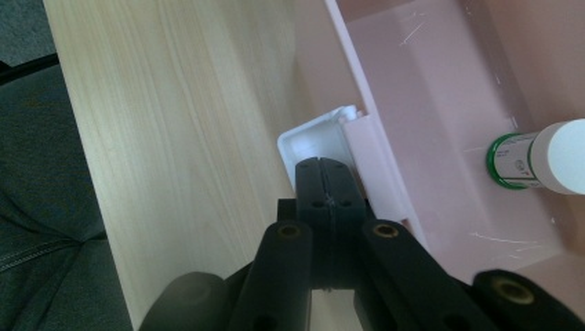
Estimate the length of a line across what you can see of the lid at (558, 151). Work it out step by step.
True span ~ 3.7 cm
Endpoints: (558, 123), (558, 192)
Apparent span = 192 - 123 = 69 px
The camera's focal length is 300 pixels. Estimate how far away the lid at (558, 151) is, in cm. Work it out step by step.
Depth = focal length * true span / apparent span = 300 * 3.7 / 69 = 16.1 cm
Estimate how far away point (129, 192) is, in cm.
21.4
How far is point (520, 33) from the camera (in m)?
0.206
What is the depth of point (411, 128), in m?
0.210
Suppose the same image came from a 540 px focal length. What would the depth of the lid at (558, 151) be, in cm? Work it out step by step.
Depth = focal length * true span / apparent span = 540 * 3.7 / 69 = 29.0 cm
